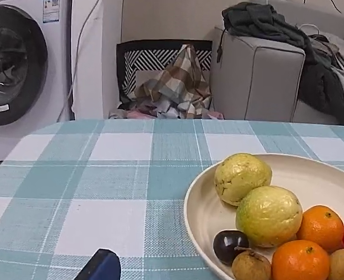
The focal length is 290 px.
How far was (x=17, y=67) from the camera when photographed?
1.17 meters

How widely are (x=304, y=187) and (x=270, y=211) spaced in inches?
4.62

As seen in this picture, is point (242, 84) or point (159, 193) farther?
point (242, 84)

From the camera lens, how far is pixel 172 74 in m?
1.49

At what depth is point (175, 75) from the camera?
148.1cm

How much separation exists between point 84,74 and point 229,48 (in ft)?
1.94

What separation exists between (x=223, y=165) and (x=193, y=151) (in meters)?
0.12

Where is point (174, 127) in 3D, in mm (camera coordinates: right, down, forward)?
(3, -18, 430)

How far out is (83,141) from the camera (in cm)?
38.6

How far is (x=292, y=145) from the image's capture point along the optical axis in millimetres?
384

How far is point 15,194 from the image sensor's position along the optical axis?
0.28 meters

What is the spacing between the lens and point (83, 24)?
0.99 metres

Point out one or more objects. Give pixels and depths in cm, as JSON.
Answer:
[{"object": "cream plate", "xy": [340, 180], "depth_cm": 26.8}, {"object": "round table", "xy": [61, 203], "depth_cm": 26.7}, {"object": "washing machine", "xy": [9, 58], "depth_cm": 119.7}, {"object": "grey sofa", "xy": [262, 80], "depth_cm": 89.0}]

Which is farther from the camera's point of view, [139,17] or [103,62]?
[139,17]

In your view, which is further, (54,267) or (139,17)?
(139,17)

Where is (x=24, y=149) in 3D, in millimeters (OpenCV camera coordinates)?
(-210, 8, 366)

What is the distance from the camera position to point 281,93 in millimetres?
912

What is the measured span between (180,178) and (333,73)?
910 mm
